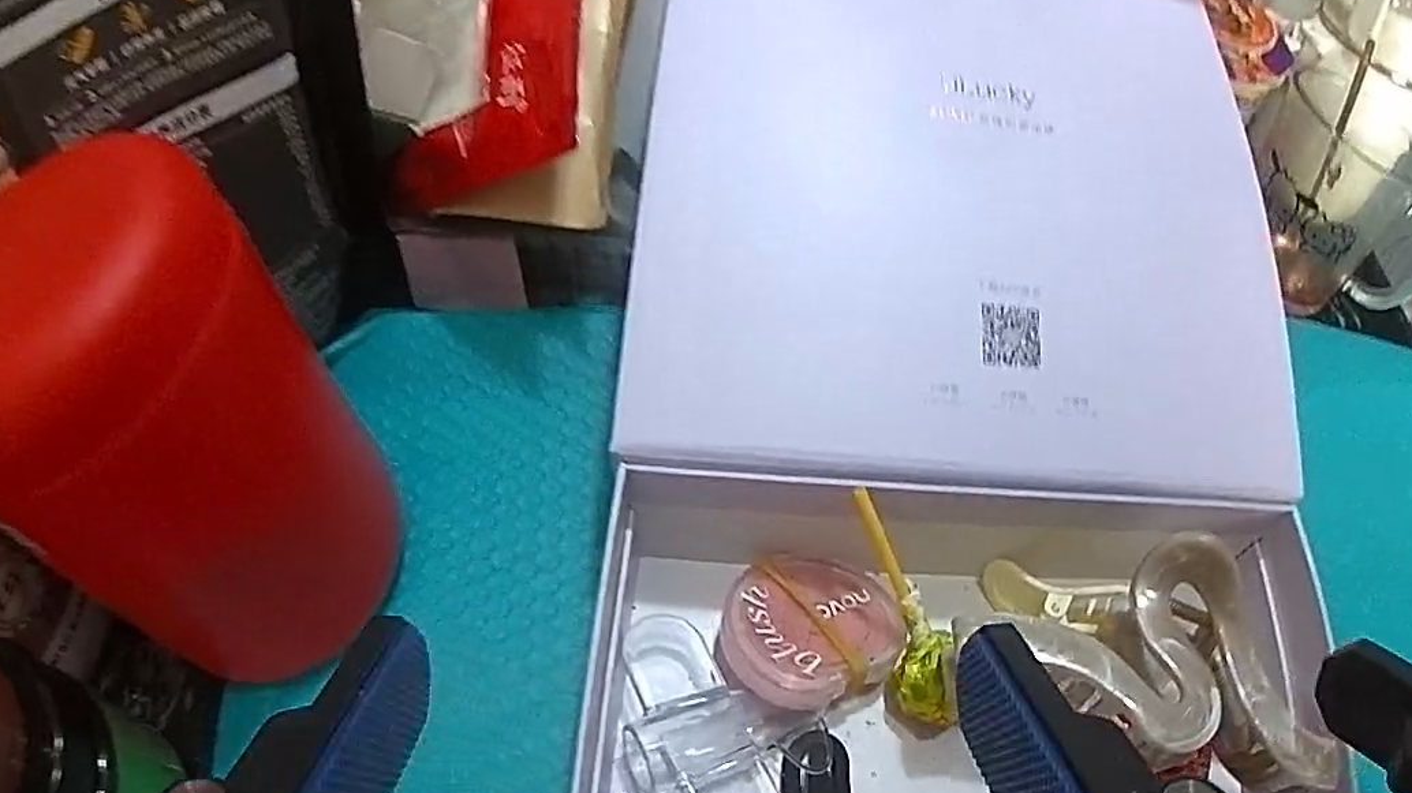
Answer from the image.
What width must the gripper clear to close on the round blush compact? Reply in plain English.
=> Measured across, the round blush compact comes to 5.3 centimeters.
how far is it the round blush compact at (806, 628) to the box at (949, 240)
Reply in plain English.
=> Measured in 3D, the distance from the round blush compact at (806, 628) to the box at (949, 240) is 12.2 centimeters.
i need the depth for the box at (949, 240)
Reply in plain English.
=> The z-distance from the camera to the box at (949, 240) is 24.0 centimeters.
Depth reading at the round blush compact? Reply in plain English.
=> In camera coordinates, the round blush compact has a depth of 23.4 centimeters.
